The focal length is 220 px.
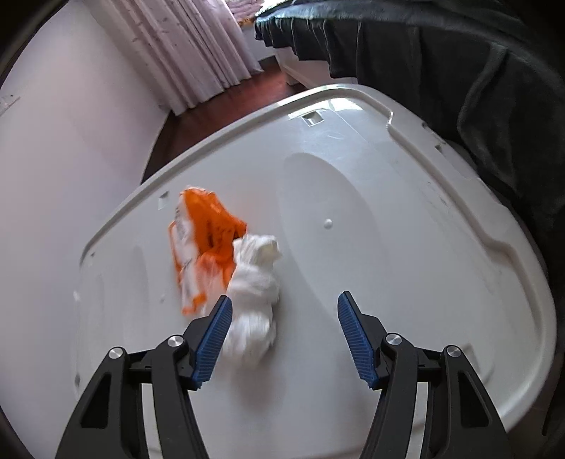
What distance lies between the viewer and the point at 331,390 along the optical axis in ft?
0.37

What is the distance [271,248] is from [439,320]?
0.12 meters

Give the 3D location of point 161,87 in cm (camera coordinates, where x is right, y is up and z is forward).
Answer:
(-101.6, 129.0, 121.4)

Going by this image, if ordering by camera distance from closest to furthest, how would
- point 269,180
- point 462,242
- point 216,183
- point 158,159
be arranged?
point 462,242 < point 269,180 < point 216,183 < point 158,159

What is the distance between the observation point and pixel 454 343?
0.10 m

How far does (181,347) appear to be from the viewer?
6.9 centimetres

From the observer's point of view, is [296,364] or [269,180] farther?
[269,180]

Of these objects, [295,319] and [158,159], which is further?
[158,159]

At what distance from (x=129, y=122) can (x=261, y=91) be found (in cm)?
89.3

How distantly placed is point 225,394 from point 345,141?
0.843 ft

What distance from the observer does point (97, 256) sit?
0.29 metres

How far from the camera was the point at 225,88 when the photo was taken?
4.696ft

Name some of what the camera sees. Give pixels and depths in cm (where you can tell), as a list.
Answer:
- crumpled white tissue [254,282]: 13.4 cm
- pale wall [70,106]
- white lid [388,218]: 15.2 cm
- orange wrapper [200,240]: 15.8 cm

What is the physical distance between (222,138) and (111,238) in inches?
10.12

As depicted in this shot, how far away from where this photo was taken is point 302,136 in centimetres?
22.7

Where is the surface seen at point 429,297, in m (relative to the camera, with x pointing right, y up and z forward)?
(0.095, -0.035, 0.118)

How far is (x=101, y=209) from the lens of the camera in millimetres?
647

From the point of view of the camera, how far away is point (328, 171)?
0.19 metres
